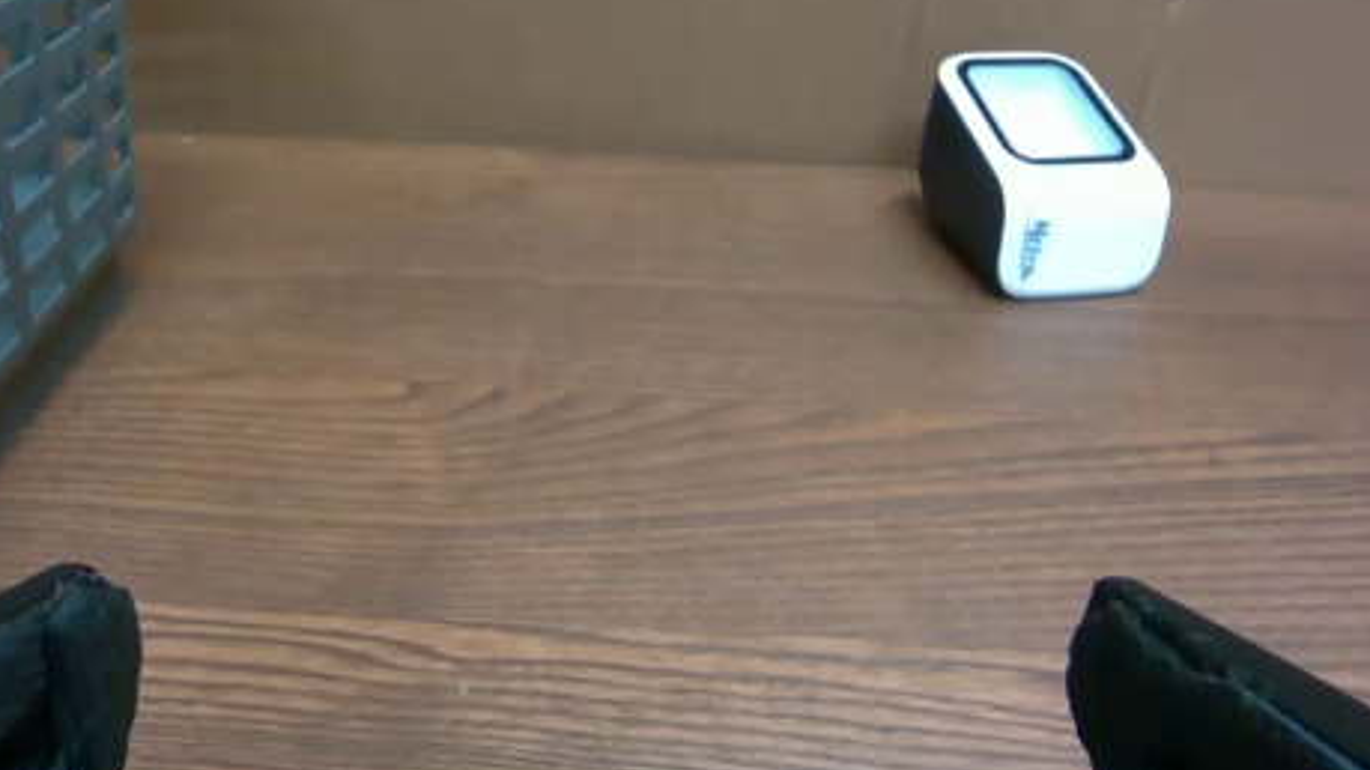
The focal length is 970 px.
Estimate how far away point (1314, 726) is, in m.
0.066
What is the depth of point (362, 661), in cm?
28.8
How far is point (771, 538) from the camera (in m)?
0.338
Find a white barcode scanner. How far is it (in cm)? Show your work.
Location: (1043, 177)
Edge pixels: (920, 174), (1162, 174)
Size in the image = 1162 − 920 = 242 px
Real size ≈ 11.8 cm
Distance from the camera = focal length × real size / size in the image = 970 × 11.8 / 242 = 47.3 cm
